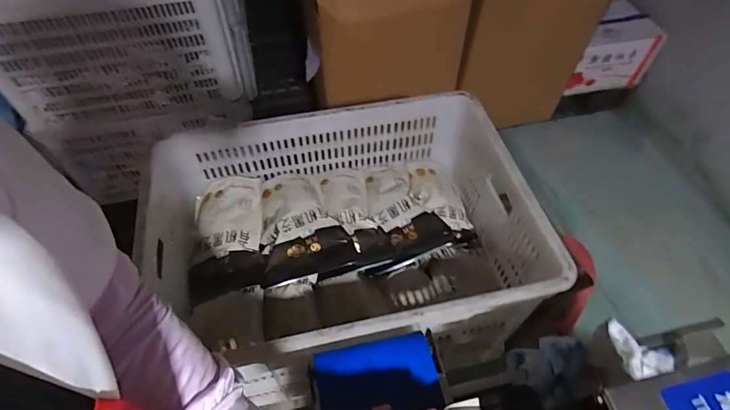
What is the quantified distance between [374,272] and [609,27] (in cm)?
143.8

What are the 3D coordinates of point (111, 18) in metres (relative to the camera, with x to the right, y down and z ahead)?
(-0.593, -0.437, 0.983)

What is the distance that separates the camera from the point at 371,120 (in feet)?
2.614

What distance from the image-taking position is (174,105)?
121.5 centimetres

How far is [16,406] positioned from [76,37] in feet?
3.617

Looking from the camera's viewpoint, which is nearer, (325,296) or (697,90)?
(325,296)

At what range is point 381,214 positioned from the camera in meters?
0.818

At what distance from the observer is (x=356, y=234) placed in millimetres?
783

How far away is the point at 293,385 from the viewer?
67.3cm

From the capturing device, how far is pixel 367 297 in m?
0.740

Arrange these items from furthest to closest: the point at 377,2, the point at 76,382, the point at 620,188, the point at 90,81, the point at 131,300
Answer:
the point at 620,188 > the point at 90,81 > the point at 377,2 > the point at 131,300 > the point at 76,382

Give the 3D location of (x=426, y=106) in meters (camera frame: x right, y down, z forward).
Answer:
(0.117, -0.188, 0.801)

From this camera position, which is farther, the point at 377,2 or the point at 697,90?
the point at 697,90

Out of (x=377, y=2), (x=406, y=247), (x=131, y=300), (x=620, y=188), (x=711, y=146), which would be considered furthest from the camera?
(x=620, y=188)

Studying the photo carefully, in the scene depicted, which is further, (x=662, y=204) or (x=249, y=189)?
(x=662, y=204)

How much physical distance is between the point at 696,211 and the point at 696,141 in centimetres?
27.2

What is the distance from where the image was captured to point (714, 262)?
1.513 m

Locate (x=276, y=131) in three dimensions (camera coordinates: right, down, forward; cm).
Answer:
(-16.3, -13.6, 77.8)

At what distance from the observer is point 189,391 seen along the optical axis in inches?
12.94

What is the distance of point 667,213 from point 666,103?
17.37 inches

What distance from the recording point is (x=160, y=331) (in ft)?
1.120

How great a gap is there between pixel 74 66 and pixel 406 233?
0.934 meters

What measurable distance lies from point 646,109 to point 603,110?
0.155 metres
